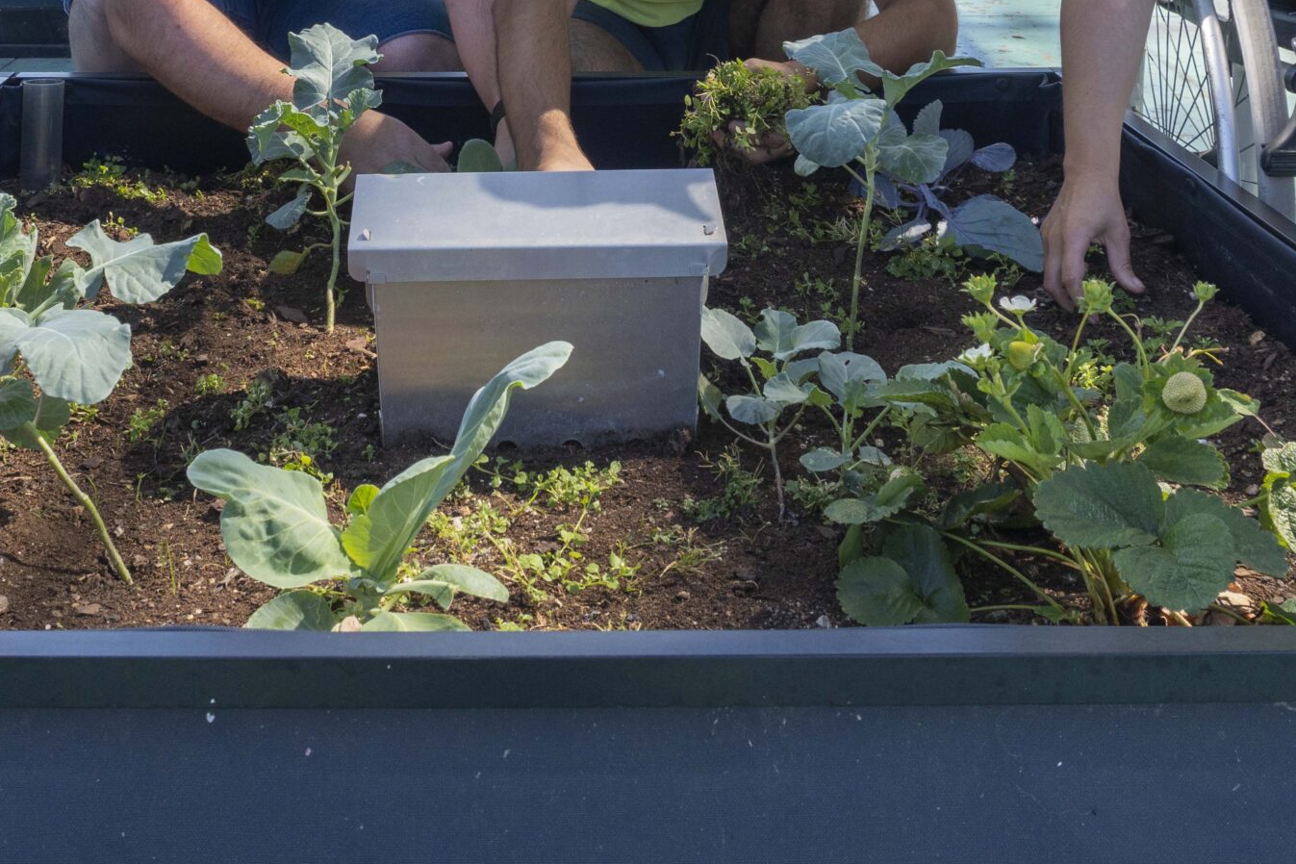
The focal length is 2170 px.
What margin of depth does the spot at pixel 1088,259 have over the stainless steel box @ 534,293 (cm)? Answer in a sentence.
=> I'd say 39 cm.
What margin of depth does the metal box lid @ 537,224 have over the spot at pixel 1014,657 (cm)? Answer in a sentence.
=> I'd say 52 cm.
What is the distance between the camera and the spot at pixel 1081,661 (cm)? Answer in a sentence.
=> It's about 110 cm away.
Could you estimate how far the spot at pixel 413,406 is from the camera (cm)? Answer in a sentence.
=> I'd estimate 168 cm.
